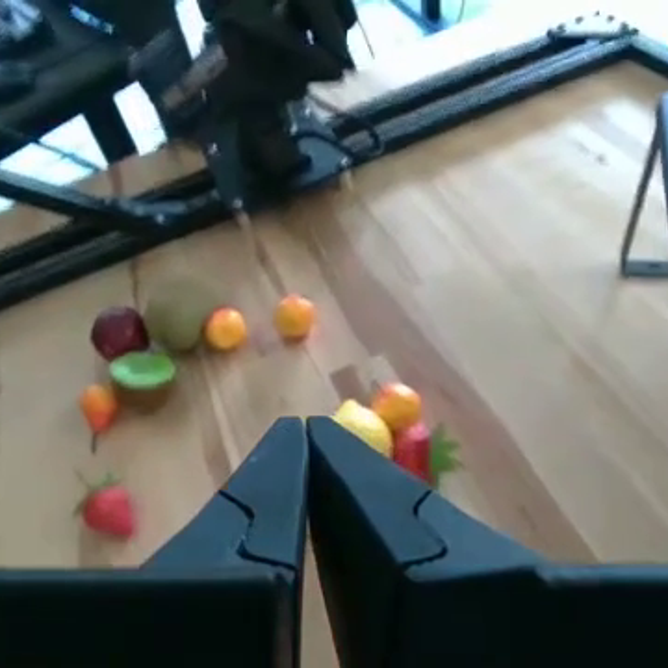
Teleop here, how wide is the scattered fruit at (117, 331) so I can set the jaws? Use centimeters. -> Looks like 4.4 centimeters.
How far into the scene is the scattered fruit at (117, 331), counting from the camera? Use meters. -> 0.480 meters or so.
